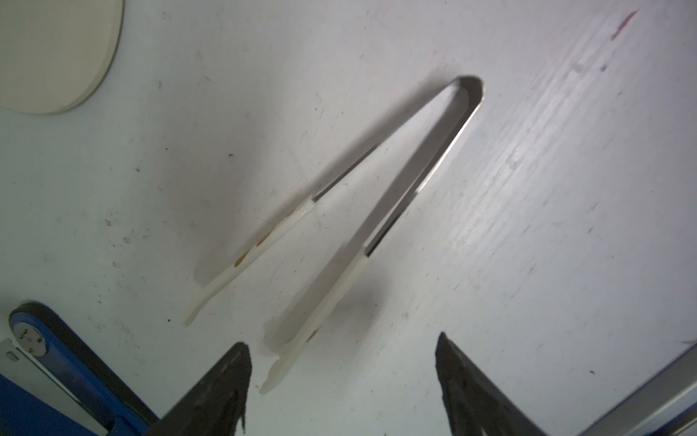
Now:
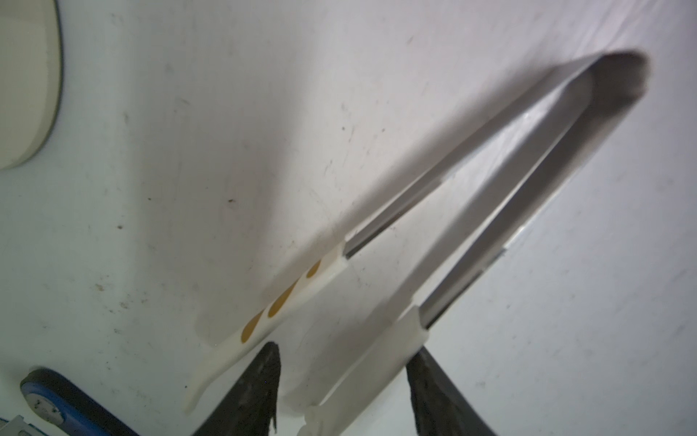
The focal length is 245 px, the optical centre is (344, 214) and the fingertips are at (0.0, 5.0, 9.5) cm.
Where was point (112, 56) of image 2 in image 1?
[158, 40]
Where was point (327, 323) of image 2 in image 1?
[294, 259]
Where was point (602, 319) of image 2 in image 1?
[483, 260]
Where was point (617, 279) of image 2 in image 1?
[490, 230]
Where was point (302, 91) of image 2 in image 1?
[290, 80]
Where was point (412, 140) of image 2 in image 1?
[361, 122]
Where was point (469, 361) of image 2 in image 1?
[398, 296]
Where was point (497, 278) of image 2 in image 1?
[415, 226]
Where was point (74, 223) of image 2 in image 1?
[98, 164]
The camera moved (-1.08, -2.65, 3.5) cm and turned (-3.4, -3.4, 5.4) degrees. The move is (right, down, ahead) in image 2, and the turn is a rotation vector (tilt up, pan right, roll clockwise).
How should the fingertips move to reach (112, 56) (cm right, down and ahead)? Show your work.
Same point in image 1: (158, 40)
Lens distortion: small
With the camera's turn undone = (158, 40) rotated by (3.4, 3.4, -5.4) degrees = (157, 44)
Parallax in x = 157 - 112 = 45 px
Pixels from centre = 157 - 344 = -187 px
Depth = (focal length × move right - pixels from centre × move ahead) / parallax = (245 × (-1.08) - (-187) × 3.5) / 45 = (-264.6 - (-654.5)) / 45 = 389.9 / 45 = 8.7 cm
Right of the camera ≈ -8.3 cm
Down from the camera ≈ -5.2 cm
Offset = (right, down, depth) - fingertips = (-8.3, -5.2, 8.7) - (0.0, 5.0, 9.5) = (-8.3, -10.2, -0.8) cm
Would the fingertips close on that exact spot? no
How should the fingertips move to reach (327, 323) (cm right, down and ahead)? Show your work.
Same point in image 1: (294, 259)
Lens distortion: small
With the camera's turn undone = (294, 259) rotated by (3.4, 3.4, -5.4) degrees = (313, 247)
Parallax in y = 247 - 323 = -76 px
Pixels from centre = 247 - 214 = 33 px
Depth = (focal length × move down - pixels from centre × move ahead) / parallax = (245 × (-2.65) - 33 × 3.5) / (-76) = (-649.25 - 115.5) / (-76) = -764.75 / (-76) = 10.1 cm
Right of the camera ≈ -0.7 cm
Down from the camera ≈ 4.2 cm
Offset = (right, down, depth) - fingertips = (-0.7, 4.2, 10.1) - (0.0, 5.0, 9.5) = (-0.7, -0.8, 0.6) cm
Would the fingertips close on that exact spot? maybe
